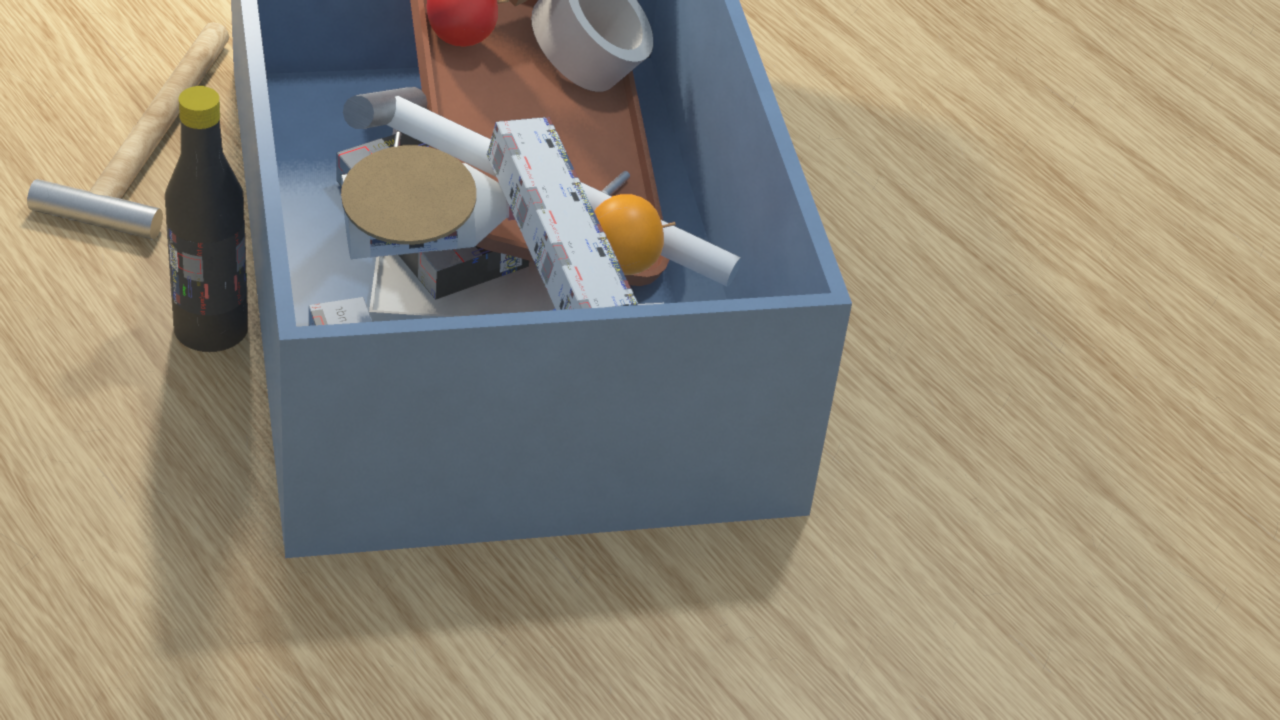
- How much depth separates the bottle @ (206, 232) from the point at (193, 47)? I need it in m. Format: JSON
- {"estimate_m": 0.34}
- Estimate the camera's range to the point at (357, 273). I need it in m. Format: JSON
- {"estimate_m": 1.95}
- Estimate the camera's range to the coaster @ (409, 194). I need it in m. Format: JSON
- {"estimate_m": 1.79}
